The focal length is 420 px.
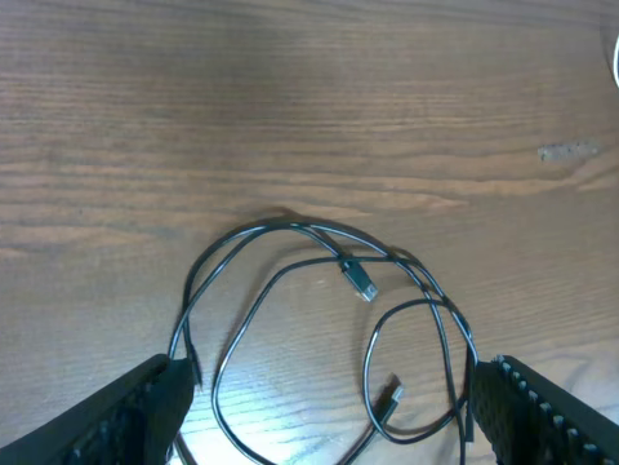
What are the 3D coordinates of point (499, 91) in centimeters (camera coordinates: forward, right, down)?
(43.2, 20.2, -15.0)

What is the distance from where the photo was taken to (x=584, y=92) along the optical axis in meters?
0.459

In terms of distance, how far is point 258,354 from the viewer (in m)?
0.345

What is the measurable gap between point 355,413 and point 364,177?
20.8cm

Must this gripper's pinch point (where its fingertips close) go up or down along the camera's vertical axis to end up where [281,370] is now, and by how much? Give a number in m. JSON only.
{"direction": "down", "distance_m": 0.080}

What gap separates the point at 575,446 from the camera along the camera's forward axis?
2.45 inches

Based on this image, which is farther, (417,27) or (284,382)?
(417,27)

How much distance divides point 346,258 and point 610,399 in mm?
326

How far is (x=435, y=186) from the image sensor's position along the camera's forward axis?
0.400m

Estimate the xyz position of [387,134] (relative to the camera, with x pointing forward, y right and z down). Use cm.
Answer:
(39.5, 7.4, -9.3)

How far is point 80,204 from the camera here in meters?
0.329

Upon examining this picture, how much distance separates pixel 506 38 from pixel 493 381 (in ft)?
1.511

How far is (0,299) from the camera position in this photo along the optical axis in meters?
0.310

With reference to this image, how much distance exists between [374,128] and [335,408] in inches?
9.98

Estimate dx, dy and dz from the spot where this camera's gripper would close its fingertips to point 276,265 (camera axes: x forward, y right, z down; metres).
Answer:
(0.262, -0.032, -0.006)

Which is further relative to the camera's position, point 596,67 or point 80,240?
point 596,67

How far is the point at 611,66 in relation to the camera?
1.554 feet

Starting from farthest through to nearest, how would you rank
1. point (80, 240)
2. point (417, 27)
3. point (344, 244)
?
point (417, 27)
point (344, 244)
point (80, 240)

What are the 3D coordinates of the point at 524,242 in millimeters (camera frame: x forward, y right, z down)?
(416, 220, 10)

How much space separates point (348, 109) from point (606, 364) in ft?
1.242

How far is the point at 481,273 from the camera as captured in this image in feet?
1.313

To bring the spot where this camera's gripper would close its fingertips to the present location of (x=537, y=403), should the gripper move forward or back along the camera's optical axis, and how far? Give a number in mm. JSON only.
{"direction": "back", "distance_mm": 21}

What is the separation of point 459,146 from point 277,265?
0.713 ft

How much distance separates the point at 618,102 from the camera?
1.538 ft

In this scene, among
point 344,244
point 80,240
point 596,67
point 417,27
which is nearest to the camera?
point 80,240

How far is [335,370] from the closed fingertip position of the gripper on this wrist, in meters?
0.276

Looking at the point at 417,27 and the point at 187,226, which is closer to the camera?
the point at 187,226
